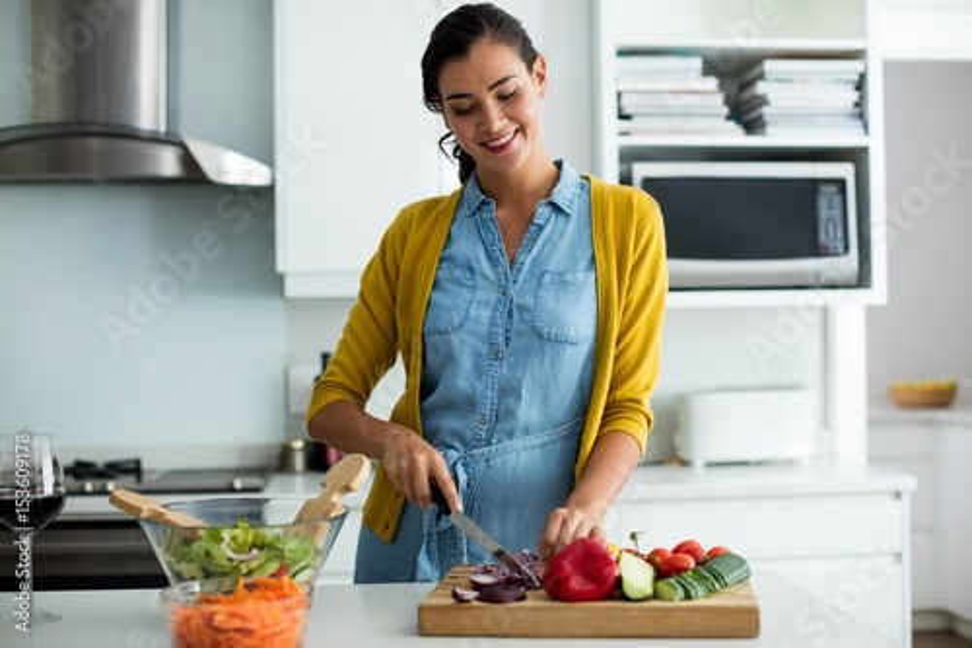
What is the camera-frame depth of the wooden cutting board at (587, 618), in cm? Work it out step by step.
Edge pixels: (421, 601), (759, 607)
Real size parallel to the image plane ≈ 36.6 cm
Size in pixels = √((759 − 421)² + (607 − 601)²) = 338 px
Focal length ≈ 1240 px
Distance = focal length × real size / size in pixels = 1240 × 36.6 / 338 = 134.3 cm
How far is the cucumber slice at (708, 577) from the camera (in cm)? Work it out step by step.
Edge pixels: (702, 565), (715, 593)
Real size parallel to the image plane ≈ 3.5 cm
Size in pixels = √((715 − 702)² + (593 − 565)²) = 31 px
Distance = focal length × real size / size in pixels = 1240 × 3.5 / 31 = 140.0 cm
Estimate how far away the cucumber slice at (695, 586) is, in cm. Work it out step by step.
Edge pixels: (680, 598), (710, 591)
Real size parallel to the image plane ≈ 3.5 cm
Size in pixels = √((710 − 680)² + (598 − 591)²) = 31 px
Distance = focal length × real size / size in pixels = 1240 × 3.5 / 31 = 140.0 cm
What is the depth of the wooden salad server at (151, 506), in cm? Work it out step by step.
Edge pixels: (109, 495), (204, 526)
Real size parallel to the image plane ≈ 11.0 cm
Size in pixels = √((204 − 109)² + (526 − 495)²) = 100 px
Distance = focal length × real size / size in pixels = 1240 × 11.0 / 100 = 136.4 cm
